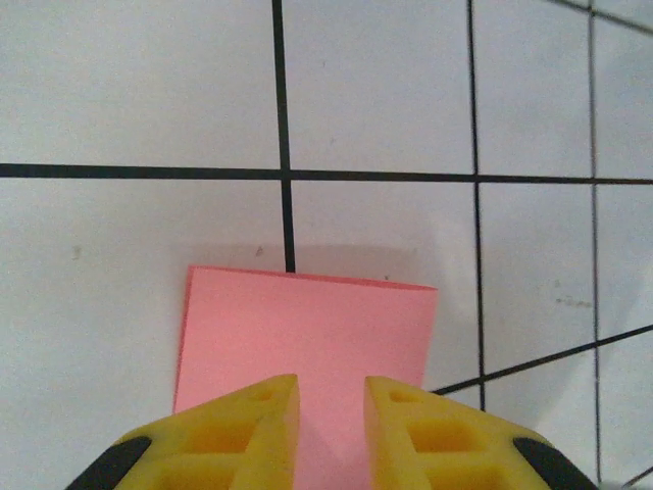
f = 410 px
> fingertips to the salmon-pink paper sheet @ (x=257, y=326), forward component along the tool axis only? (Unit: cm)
4.7 cm
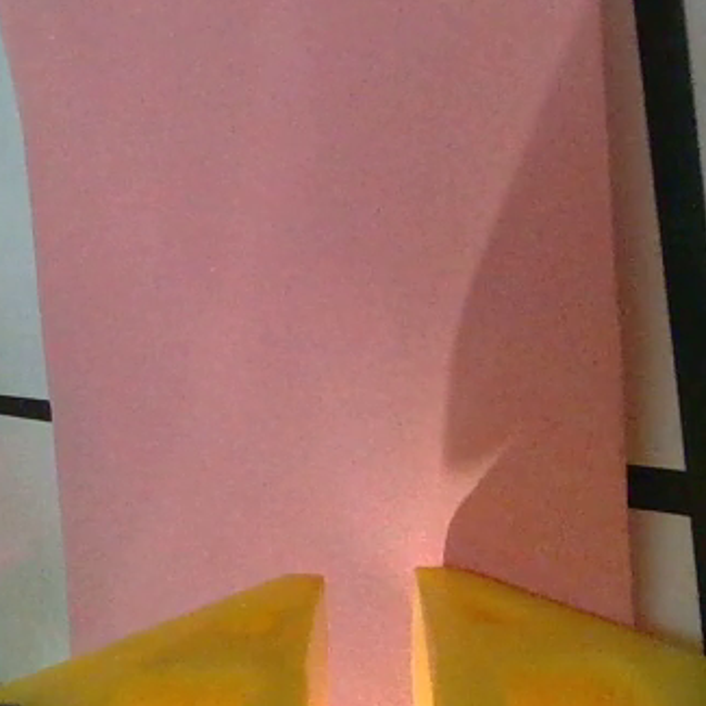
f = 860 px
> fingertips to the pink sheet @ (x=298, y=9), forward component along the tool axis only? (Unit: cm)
2.8 cm
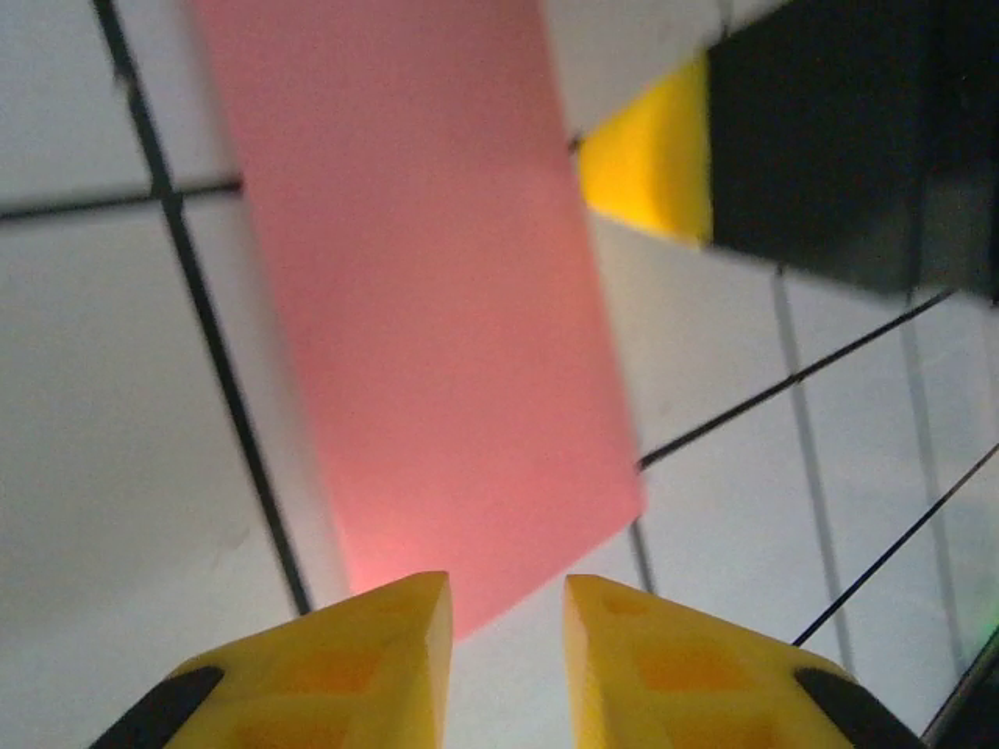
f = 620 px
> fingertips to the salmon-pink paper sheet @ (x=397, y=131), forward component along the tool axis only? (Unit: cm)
9.2 cm
